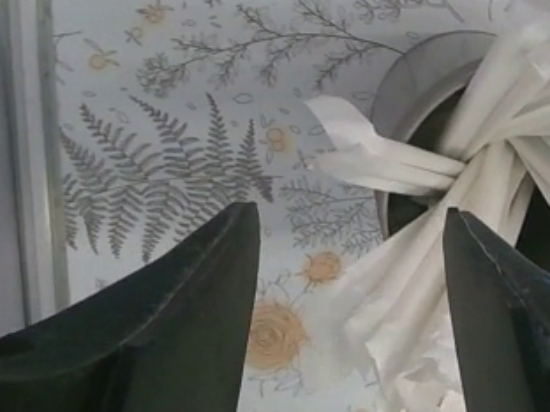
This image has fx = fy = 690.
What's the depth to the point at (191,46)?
roughly 38.5 centimetres
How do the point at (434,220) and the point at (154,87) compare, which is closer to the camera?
the point at (434,220)
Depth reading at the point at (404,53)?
roughly 37.2 centimetres
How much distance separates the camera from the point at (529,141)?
roughly 27.7 centimetres
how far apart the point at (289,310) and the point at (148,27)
roughly 18.4 centimetres
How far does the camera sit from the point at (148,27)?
roughly 38.5 centimetres
